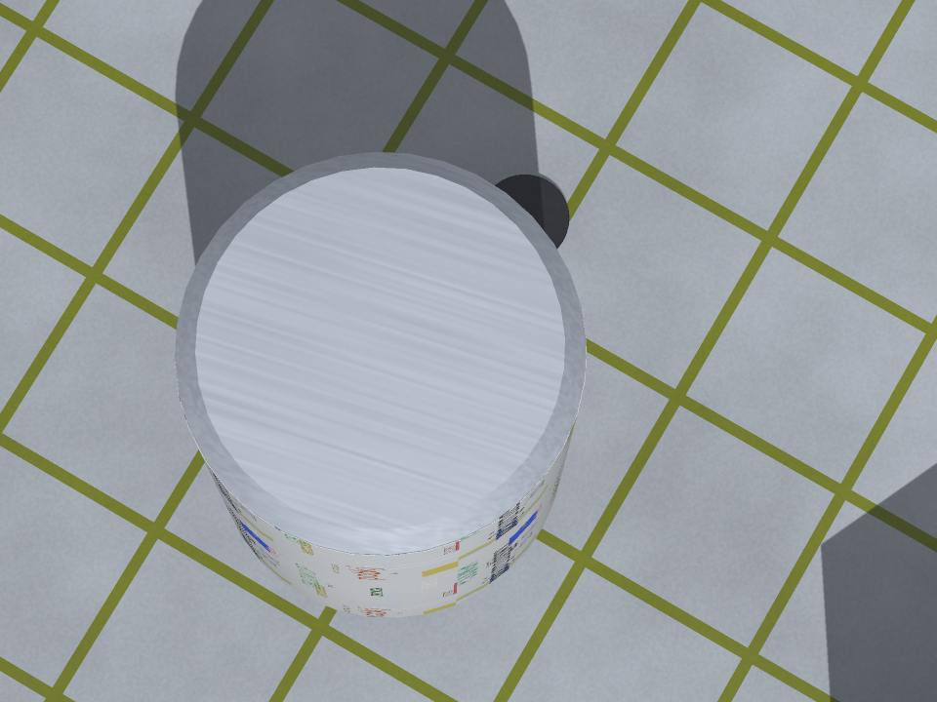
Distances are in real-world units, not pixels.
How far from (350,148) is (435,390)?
0.14 metres

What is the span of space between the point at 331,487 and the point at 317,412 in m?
0.01

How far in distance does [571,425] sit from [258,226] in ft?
0.22

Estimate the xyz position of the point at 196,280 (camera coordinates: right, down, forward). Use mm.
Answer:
(-49, -13, 520)

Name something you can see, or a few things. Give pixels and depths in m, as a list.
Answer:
- can (383, 379): 0.514 m

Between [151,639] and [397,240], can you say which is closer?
[397,240]

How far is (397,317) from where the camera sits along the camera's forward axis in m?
0.52

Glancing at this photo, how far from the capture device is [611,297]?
0.63 m

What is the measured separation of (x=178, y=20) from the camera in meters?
0.64

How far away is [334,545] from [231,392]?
33mm

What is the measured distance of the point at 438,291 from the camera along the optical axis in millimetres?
517

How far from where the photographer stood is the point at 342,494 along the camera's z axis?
0.51 metres

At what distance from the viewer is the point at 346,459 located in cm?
51.1

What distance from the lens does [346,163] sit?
1.719ft

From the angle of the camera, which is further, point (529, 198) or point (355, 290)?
point (529, 198)

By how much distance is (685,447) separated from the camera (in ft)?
2.05

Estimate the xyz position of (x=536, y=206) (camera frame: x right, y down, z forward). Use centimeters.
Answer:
(1.5, -3.2, 63.2)
